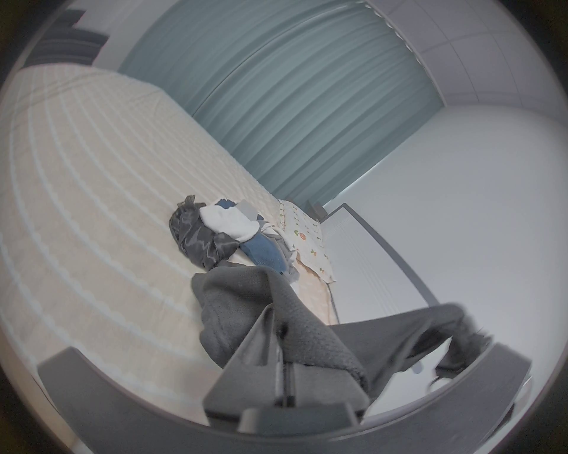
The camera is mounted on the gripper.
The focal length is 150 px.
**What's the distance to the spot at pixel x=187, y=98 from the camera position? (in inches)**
44.7 in.

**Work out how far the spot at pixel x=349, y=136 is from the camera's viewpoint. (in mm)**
1386 mm.

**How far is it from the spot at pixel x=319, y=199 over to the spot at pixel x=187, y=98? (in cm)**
183.6 cm.

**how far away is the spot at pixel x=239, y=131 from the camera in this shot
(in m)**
1.352 m.

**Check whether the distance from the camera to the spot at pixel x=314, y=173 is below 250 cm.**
Yes.

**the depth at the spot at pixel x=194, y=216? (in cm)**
35.8 cm.

